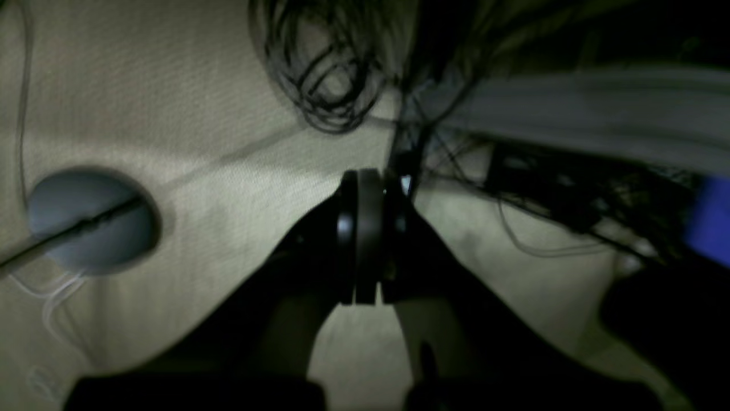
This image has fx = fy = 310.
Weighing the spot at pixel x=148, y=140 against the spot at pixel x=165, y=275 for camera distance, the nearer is the spot at pixel x=148, y=140.
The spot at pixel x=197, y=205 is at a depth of 0.296 metres.
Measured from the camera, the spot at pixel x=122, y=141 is 0.268 metres away.
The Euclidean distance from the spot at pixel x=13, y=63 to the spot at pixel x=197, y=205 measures 0.172 metres.
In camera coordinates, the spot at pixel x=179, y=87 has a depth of 0.259 metres.
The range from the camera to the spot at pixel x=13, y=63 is 0.237 metres.
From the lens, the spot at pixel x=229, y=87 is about 0.264 metres away.
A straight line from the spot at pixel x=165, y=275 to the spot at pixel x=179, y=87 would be 0.188 metres long.
